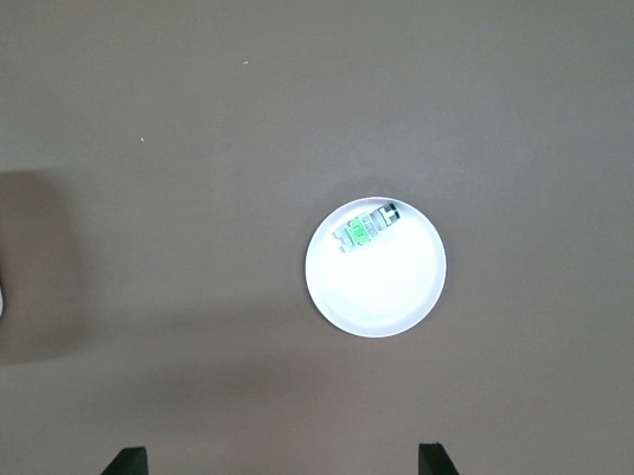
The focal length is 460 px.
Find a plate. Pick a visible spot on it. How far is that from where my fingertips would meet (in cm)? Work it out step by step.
Where the fingertips would meet: at (284, 453), depth ≈ 16.4 cm
Plate: at (376, 290), depth ≈ 62.4 cm
Forward = object depth - fingertip depth = 62.4 - 16.4 = 46.0 cm
Right of the fingertips ≈ 9.5 cm
Down from the fingertips ≈ -5.3 cm
Straight-line distance = √(forward² + right² + down²) = √(46.0² + 9.5² + (-5.3)²) = 47.3 cm
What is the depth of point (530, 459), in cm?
65.7
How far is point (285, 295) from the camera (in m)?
0.629
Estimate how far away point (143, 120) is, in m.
0.601
